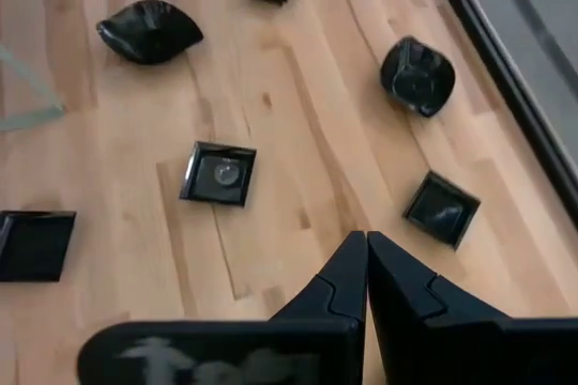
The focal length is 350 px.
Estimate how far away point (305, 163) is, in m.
0.368
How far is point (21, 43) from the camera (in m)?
0.381
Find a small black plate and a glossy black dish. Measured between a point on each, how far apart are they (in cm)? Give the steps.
Small black plate: pixel (443, 206), depth ≈ 35.7 cm
Glossy black dish: pixel (417, 71), depth ≈ 39.6 cm
Difference in the image plane ≈ 15.4 cm
Depth difference = 39.6 - 35.7 = 3.9 cm
Straight-line distance = √(difference in the image plane² + depth difference²) = √(15.4² + 3.9²) = 15.9 cm
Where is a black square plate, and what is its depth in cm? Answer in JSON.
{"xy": [34, 230], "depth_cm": 30.6}
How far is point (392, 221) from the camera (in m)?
0.356
